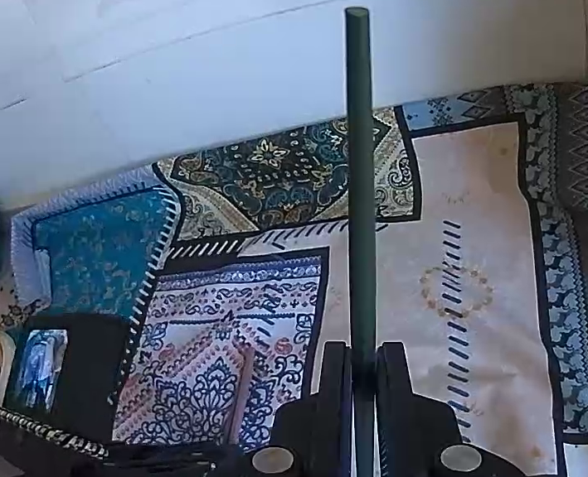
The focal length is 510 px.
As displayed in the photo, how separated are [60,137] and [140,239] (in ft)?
0.47

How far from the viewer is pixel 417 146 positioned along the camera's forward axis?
41.5 centimetres

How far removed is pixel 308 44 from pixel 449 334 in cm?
24.0

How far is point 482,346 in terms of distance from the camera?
0.32 meters

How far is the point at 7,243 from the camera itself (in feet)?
1.98

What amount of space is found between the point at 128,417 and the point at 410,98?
34.8cm

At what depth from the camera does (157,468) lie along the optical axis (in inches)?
9.01

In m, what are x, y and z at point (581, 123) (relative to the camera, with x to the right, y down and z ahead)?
(0.214, -0.087, 0.333)

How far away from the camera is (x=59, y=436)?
20.8cm

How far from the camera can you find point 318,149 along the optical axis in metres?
0.43

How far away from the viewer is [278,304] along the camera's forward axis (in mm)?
407

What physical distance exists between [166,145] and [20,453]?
0.35 m

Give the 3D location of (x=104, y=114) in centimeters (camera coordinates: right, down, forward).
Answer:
(-19.0, -12.1, 47.4)

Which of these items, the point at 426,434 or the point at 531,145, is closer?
the point at 426,434

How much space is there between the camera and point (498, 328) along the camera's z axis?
321 mm

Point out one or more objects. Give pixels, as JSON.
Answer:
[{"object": "dark green chopstick", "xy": [361, 184]}]

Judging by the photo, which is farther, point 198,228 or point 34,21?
point 198,228

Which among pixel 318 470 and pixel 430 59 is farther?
pixel 430 59
